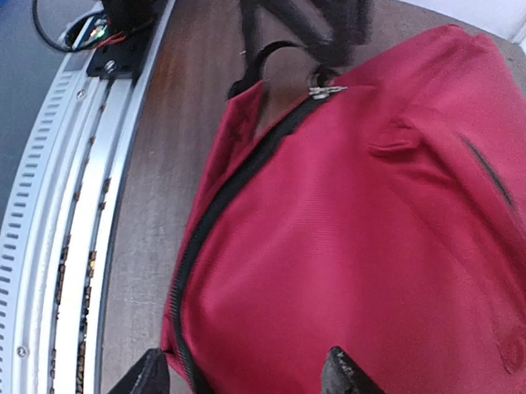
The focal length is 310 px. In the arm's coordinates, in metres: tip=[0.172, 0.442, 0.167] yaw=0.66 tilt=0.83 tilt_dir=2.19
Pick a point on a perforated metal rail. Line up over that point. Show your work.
Perforated metal rail: at (44, 256)
Where the gripper would land: (241, 356)
Error right in the picture ≈ -0.178 m
Error up in the picture ≈ 0.066 m
Picture right, in the arm's axes = (cos(yaw), sin(yaw)) = (cos(0.66), sin(0.66)) = (0.790, 0.613)
Picture up, in the arm's axes = (-sin(yaw), cos(yaw)) = (-0.613, 0.790)
Move = error right · picture right + error up · picture up = -0.178 · (0.790, 0.613) + 0.066 · (-0.613, 0.790) = (-0.181, -0.057) m
Goal = tip + move = (0.172, 0.442) + (-0.181, -0.057) = (-0.009, 0.385) m
Distance to move = √((-0.181)² + (-0.057)²) = 0.190 m
Already lined up (within 0.02 m)? 0.190 ≥ 0.02, so no
